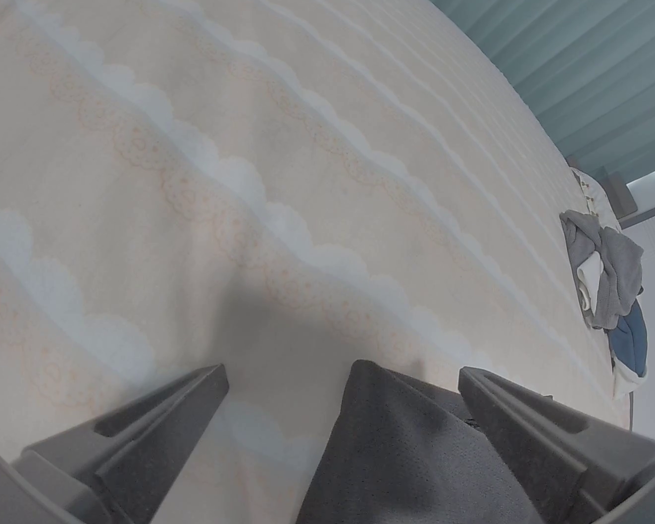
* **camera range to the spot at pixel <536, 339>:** 18.5 centimetres.
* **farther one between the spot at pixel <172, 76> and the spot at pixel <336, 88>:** The spot at pixel <336, 88>.
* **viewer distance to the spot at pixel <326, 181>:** 12.0 centimetres.
